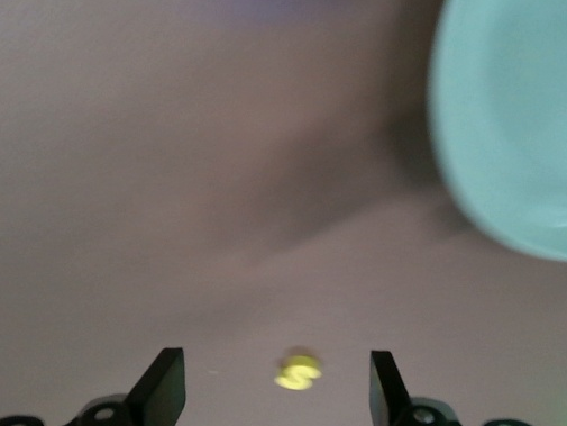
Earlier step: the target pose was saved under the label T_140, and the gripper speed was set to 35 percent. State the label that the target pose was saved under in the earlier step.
T_140
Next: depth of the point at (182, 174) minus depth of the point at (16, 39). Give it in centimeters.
3.4 cm
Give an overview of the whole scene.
A small yellow object sits on a plain greyish-brown surface, between the two dark gripper fingers at the bottom of the view. A pale turquoise, rounded dish is partly visible at the upper right, casting a soft shadow. The picture is somewhat blurry.
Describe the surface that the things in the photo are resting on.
It is a plain, flat, greyish-brown surface with soft shadows across it.
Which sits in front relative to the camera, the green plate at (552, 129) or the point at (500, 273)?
the green plate at (552, 129)
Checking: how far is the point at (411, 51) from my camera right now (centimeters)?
17.3 cm
